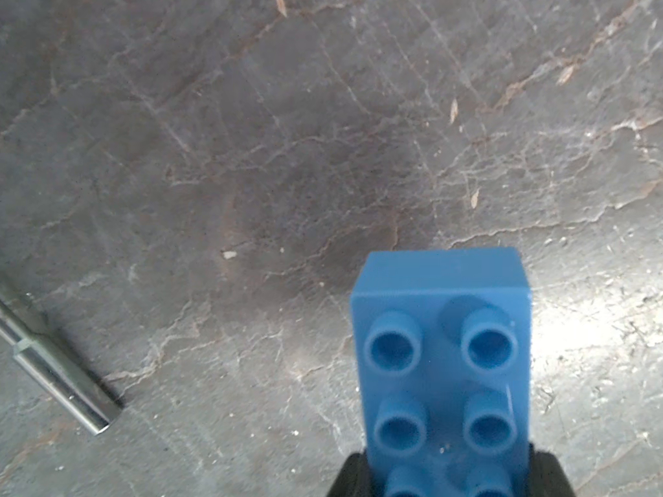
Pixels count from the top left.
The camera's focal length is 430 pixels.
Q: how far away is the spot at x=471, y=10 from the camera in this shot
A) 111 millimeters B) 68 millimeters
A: A) 111 millimeters
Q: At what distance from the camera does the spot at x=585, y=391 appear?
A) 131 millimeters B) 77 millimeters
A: A) 131 millimeters
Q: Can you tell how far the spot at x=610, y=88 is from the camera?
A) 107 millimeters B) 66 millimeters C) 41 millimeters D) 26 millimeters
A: A) 107 millimeters
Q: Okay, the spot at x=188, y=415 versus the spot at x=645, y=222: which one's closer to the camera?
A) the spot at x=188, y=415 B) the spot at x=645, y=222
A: B) the spot at x=645, y=222
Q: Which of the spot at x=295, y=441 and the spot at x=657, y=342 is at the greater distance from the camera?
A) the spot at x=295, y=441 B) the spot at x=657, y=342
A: A) the spot at x=295, y=441
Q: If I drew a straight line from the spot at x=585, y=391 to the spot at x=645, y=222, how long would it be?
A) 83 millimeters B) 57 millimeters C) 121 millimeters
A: B) 57 millimeters
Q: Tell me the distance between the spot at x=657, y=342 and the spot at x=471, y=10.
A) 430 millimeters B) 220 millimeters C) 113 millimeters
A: C) 113 millimeters
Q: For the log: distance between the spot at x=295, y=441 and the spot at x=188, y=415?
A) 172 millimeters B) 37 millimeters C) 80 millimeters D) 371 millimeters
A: B) 37 millimeters
